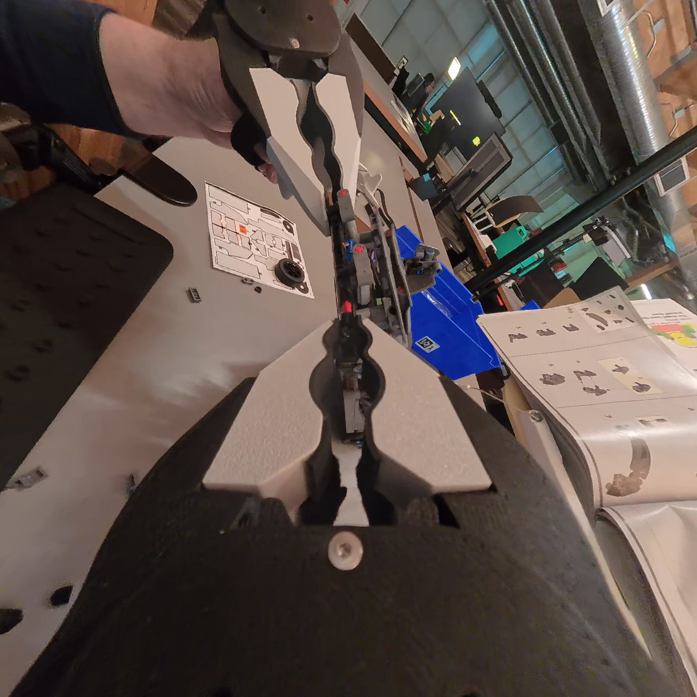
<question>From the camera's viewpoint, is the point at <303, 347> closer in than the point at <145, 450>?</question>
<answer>Yes</answer>
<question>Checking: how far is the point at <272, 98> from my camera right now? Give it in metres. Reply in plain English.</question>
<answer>Roughly 0.178m.</answer>
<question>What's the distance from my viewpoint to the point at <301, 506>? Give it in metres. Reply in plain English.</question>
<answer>Somewhere near 0.253m.</answer>
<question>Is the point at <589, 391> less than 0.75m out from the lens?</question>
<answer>Yes</answer>
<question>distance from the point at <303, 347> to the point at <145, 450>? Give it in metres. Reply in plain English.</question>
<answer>I'd say 0.186m.</answer>
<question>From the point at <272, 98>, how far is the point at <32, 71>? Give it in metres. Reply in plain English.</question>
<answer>They're about 0.205m apart.</answer>
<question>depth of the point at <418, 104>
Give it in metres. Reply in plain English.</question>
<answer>About 4.401m from the camera.</answer>
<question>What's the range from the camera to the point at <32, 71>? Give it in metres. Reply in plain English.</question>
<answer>0.221m, roughly.</answer>
